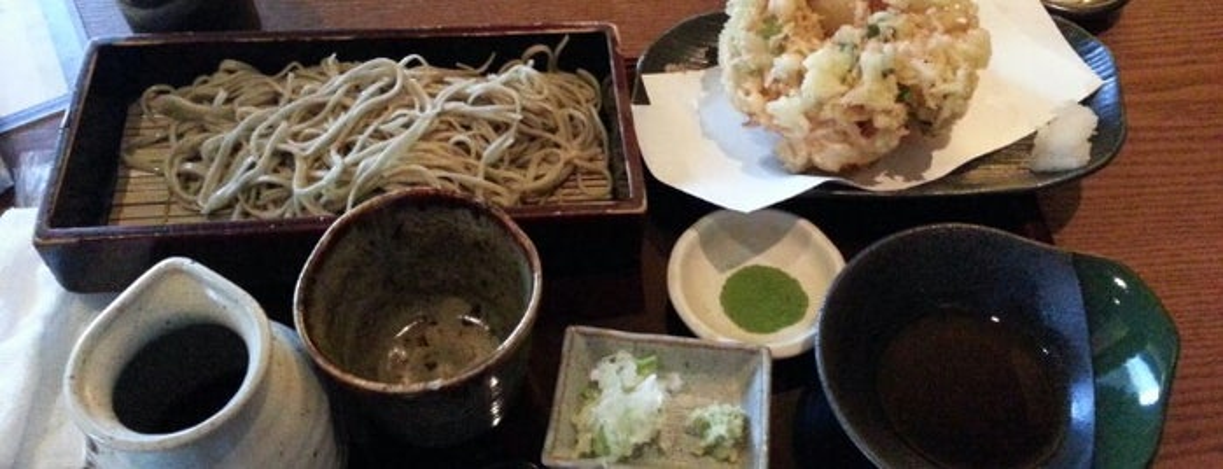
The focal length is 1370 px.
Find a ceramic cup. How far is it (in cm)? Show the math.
Position in the image: (422, 312)
Endpoints: (391, 193), (455, 443)
Size in pixels = sqrt((455 - 391)^2 + (443 - 193)^2) = 258 px
Actual size ≈ 8.3 cm
Depth = focal length * actual size / size in pixels = 1370 * 8.3 / 258 = 44.1 cm
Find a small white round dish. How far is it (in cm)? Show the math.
Position in the image: (740, 252)
Endpoints: (667, 275), (844, 265)
Size in pixels = sqrt((844 - 667)^2 + (275 - 265)^2) = 177 px
Actual size ≈ 6.4 cm
Depth = focal length * actual size / size in pixels = 1370 * 6.4 / 177 = 49.5 cm
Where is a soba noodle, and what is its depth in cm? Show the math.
Position in the image: (373, 133)
Endpoints: (125, 147), (601, 126)
Size in pixels = sqrt((601 - 125)^2 + (147 - 126)^2) = 476 px
Actual size ≈ 18.3 cm
Depth = focal length * actual size / size in pixels = 1370 * 18.3 / 476 = 52.7 cm
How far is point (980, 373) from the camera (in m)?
0.46
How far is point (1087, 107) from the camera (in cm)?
54.2
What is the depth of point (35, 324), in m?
0.46
